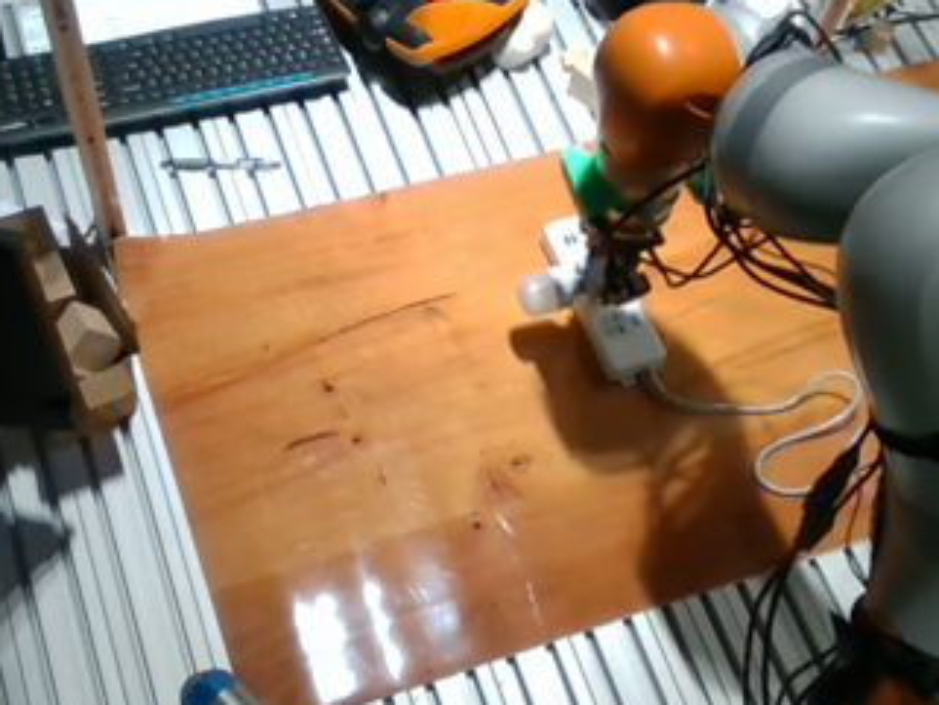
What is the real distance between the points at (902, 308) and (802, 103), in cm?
22.0
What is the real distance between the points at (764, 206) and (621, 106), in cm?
20.7
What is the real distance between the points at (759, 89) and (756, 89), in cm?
0.3
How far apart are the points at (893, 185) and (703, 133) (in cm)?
33.1
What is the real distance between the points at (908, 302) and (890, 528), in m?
0.212
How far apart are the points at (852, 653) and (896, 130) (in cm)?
37.8
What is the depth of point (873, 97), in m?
0.943
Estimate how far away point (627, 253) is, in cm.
138.0
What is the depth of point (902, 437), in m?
0.890
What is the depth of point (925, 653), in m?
0.930
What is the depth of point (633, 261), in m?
1.400
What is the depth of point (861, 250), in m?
0.828
